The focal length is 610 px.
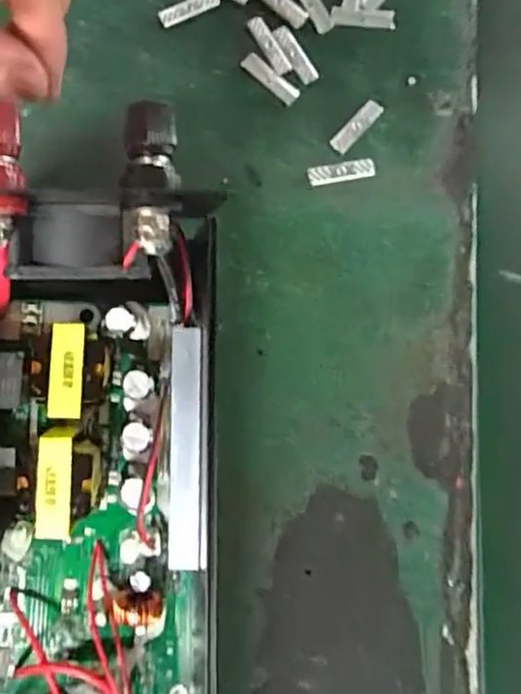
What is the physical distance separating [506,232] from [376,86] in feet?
2.981

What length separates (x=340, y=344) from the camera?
0.289 meters

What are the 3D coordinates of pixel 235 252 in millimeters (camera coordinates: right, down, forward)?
(-12, -45, 276)

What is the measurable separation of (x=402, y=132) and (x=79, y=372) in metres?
0.184

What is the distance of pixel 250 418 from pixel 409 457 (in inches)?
2.71

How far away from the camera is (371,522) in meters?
0.293

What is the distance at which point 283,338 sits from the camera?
285mm

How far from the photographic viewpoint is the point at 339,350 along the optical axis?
0.289 meters

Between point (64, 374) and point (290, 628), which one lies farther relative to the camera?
point (290, 628)

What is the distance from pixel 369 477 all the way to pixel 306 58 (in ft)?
0.618

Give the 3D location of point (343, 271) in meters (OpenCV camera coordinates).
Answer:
(0.036, -0.037, 0.288)

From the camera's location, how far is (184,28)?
26.8 cm

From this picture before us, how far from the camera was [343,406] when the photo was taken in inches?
11.37

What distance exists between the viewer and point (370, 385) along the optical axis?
11.44 inches

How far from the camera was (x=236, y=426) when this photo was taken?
28.2 cm

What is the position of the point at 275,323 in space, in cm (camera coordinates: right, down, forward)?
(0.5, -1.3, 28.4)

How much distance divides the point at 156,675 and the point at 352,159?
0.738 ft

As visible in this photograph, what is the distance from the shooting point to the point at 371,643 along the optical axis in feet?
0.970

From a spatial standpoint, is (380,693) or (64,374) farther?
(380,693)
